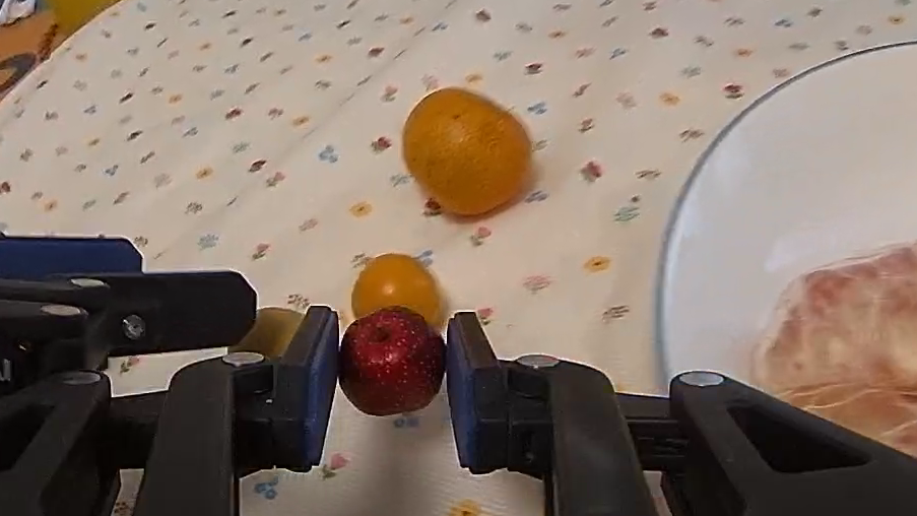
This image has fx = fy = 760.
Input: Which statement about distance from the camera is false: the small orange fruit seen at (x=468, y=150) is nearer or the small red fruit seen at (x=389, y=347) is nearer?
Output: the small orange fruit is nearer
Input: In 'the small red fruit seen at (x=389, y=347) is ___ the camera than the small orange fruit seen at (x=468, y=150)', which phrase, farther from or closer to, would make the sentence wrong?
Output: farther from
